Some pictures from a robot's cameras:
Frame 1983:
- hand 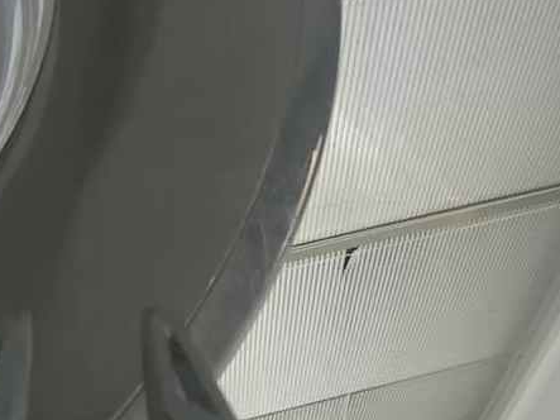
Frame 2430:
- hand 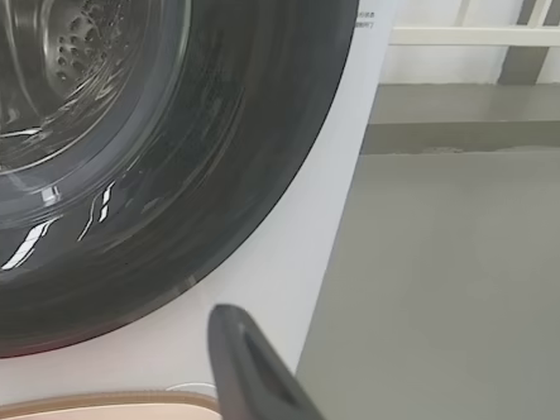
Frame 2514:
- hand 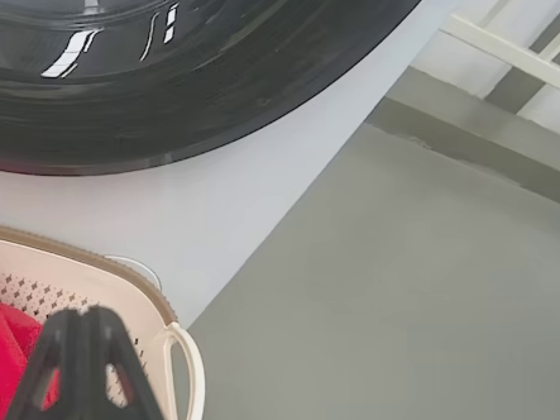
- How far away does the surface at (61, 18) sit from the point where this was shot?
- around 0.38 m
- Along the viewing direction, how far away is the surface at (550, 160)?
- around 1.56 m
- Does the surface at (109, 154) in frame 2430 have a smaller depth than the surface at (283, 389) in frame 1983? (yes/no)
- yes
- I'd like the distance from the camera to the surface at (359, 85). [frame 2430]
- around 0.46 m
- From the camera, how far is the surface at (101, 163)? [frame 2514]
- around 0.42 m
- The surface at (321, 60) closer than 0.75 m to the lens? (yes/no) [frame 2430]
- yes
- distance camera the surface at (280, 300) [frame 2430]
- around 0.54 m
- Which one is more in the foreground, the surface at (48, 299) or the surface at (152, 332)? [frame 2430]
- the surface at (48, 299)
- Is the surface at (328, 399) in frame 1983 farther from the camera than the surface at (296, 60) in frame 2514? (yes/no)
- yes
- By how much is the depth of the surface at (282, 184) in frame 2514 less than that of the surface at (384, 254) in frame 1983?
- 1.51 m
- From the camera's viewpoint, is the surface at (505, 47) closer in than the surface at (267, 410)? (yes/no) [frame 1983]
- yes
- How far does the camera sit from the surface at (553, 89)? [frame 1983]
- around 1.88 m
